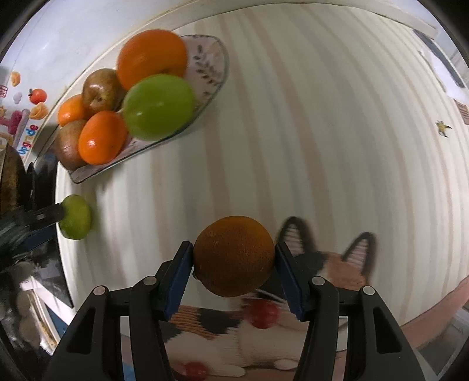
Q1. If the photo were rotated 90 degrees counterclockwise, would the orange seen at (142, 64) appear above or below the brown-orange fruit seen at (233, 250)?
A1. Below

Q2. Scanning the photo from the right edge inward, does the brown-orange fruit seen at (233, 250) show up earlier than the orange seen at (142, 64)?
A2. Yes

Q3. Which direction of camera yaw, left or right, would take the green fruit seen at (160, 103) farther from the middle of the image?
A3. Right

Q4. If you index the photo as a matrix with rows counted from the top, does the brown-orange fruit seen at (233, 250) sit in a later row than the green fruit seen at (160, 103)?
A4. Yes

